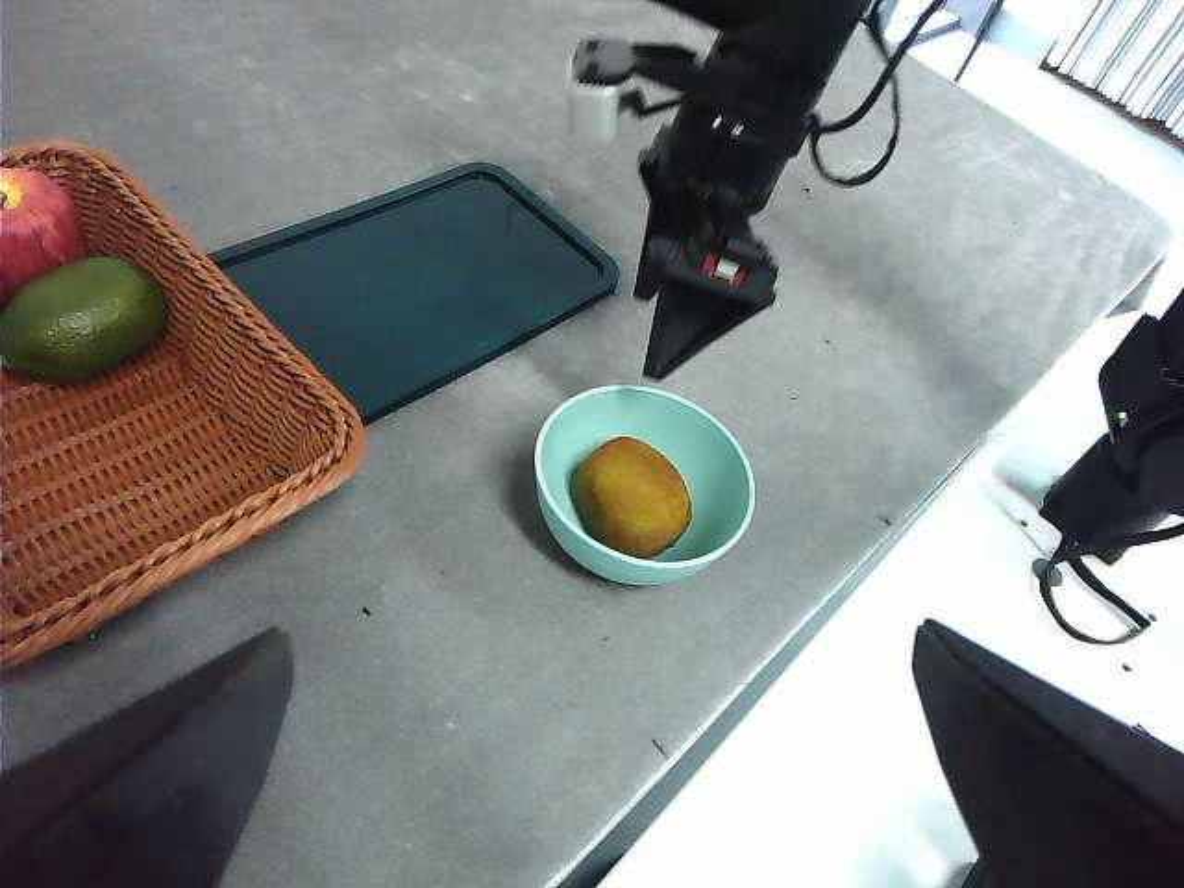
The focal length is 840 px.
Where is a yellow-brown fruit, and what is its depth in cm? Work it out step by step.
Location: (631, 496)
Edges: (587, 456), (675, 543)
Apparent span = √((675 − 587)² + (543 − 456)²) = 124 px
Physical span ≈ 6.8 cm
Distance from the camera = focal length × physical span / apparent span = 840 × 6.8 / 124 = 46.1 cm
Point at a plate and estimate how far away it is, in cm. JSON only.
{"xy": [417, 283], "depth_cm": 56.8}
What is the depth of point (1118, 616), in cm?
52.1
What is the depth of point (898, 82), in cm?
94.6
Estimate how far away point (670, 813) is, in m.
0.391
